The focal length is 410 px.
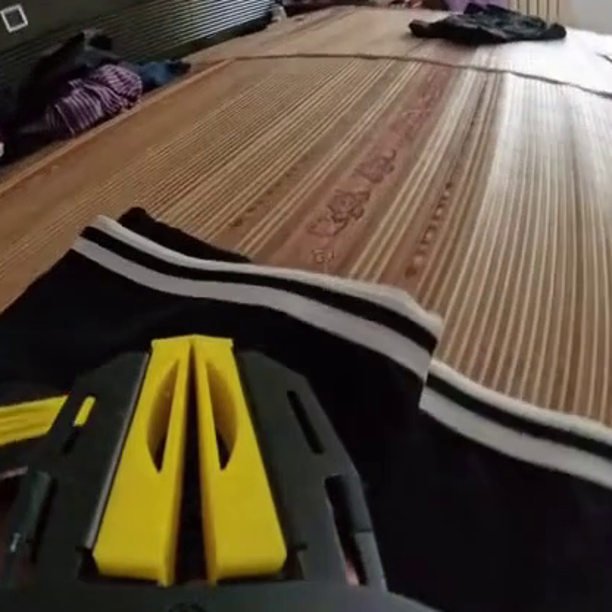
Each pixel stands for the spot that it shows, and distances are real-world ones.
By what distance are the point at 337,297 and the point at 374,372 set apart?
0.194ft

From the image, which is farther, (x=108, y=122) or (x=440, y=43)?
(x=440, y=43)

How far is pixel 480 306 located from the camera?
373 millimetres

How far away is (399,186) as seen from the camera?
1.698ft

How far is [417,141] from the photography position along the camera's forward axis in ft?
1.97

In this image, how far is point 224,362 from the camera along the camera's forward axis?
101 millimetres

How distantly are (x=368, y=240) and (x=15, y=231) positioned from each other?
500mm

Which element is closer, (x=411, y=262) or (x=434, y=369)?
(x=434, y=369)

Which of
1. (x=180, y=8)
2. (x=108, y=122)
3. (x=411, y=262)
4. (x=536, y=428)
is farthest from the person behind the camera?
(x=180, y=8)

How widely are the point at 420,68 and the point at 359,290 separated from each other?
31.50 inches

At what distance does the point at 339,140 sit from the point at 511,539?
563mm

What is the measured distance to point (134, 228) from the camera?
0.41 metres

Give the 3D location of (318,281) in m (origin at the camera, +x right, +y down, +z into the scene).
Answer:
(0.010, -0.017, 0.306)

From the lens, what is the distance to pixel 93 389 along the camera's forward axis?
84 millimetres

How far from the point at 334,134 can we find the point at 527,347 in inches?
17.80

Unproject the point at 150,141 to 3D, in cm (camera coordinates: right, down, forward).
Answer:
(-27.6, -30.7, 69.5)

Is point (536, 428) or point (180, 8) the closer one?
point (536, 428)

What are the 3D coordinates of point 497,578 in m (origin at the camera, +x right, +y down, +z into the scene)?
(0.127, 0.161, 0.216)

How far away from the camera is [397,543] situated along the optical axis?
234mm

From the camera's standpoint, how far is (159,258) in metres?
0.37

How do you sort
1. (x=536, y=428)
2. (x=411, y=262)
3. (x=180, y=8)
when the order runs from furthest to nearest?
(x=180, y=8), (x=411, y=262), (x=536, y=428)

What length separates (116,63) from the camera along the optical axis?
95.8 centimetres

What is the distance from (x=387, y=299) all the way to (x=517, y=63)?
96.0 centimetres
